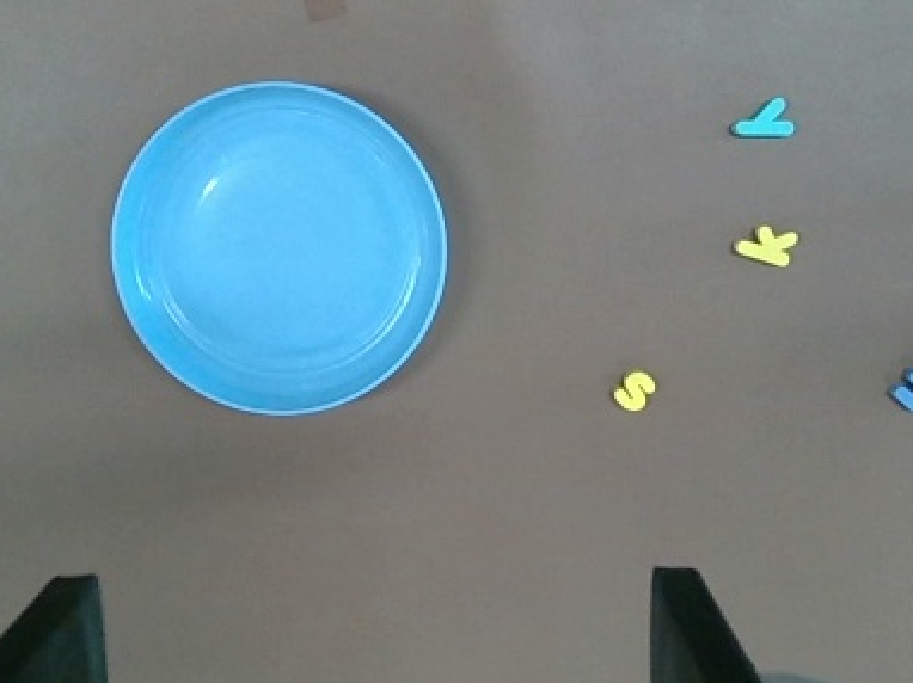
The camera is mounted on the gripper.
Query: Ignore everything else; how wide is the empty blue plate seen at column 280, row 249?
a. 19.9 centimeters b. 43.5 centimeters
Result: a
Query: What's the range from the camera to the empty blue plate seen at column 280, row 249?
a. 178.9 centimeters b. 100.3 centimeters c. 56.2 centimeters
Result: c
